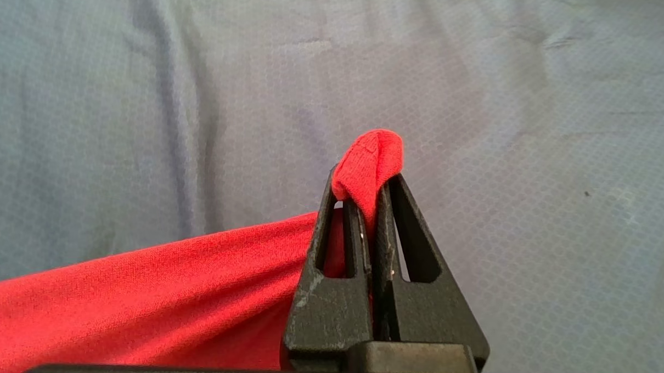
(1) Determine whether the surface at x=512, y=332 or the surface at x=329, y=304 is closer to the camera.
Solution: The surface at x=329, y=304
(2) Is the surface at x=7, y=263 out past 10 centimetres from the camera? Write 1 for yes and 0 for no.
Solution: 1
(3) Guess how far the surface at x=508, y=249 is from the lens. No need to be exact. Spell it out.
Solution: Twenty-five centimetres
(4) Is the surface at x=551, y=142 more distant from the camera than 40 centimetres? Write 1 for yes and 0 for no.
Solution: 0
